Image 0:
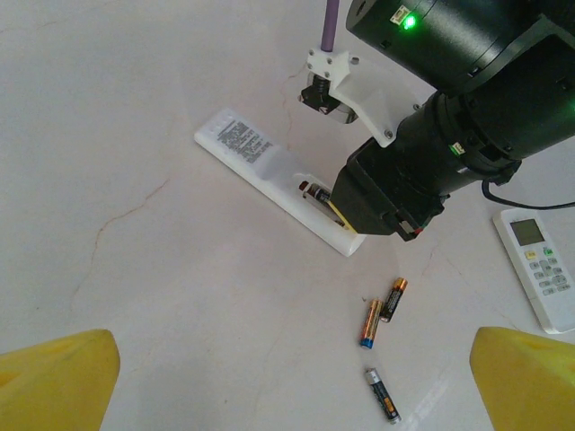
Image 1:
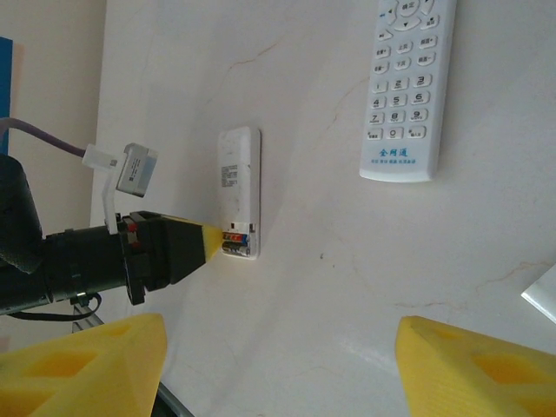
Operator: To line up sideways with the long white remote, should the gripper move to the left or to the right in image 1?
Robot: Right.
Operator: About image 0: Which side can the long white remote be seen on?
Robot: Right.
